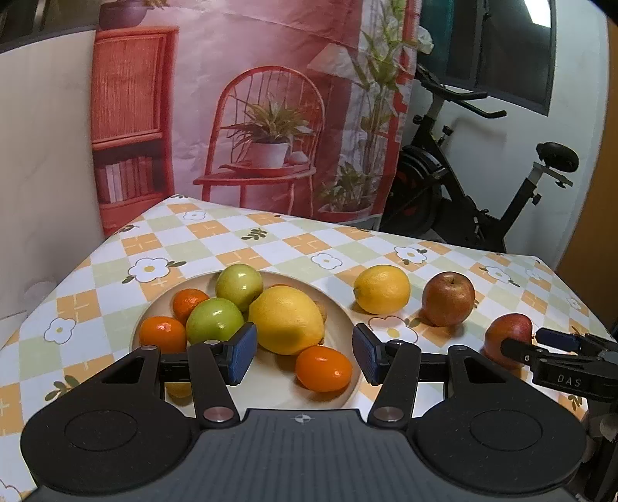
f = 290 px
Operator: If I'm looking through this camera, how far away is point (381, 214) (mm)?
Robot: roughly 1413 millimetres
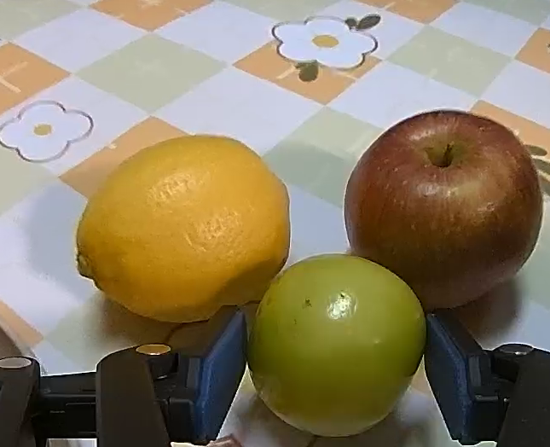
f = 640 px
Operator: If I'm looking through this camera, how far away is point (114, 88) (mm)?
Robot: roughly 287 millimetres
